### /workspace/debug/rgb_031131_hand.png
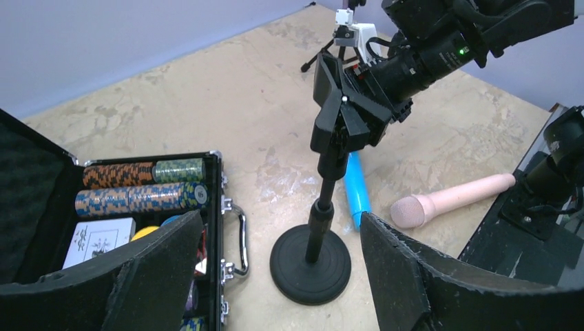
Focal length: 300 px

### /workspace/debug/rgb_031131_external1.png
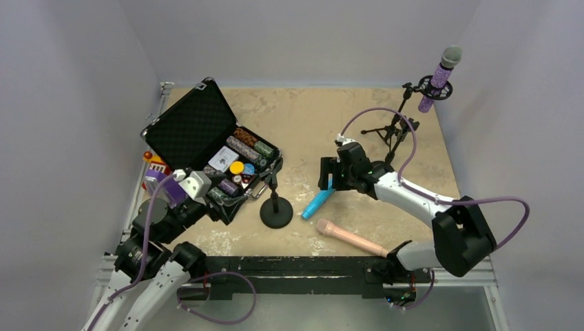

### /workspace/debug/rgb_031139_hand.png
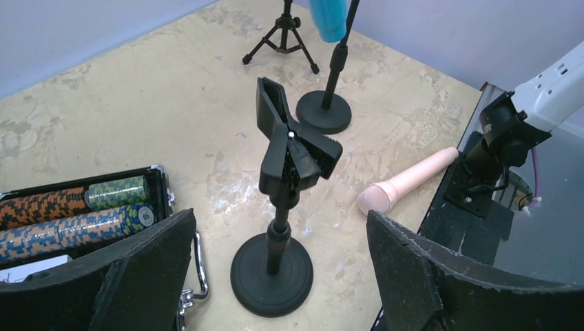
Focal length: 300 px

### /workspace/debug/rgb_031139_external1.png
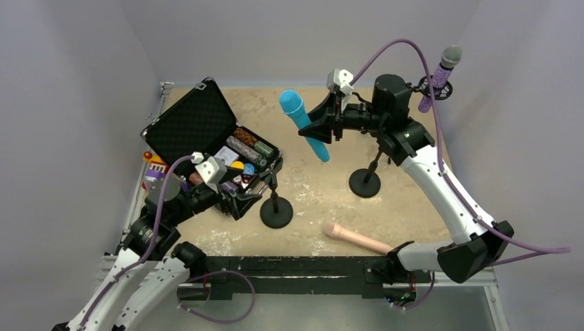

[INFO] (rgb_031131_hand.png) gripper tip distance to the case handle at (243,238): 282 mm.
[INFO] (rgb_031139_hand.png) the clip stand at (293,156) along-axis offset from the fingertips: 40 mm.
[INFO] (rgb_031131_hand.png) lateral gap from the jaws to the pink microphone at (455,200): 249 mm right.
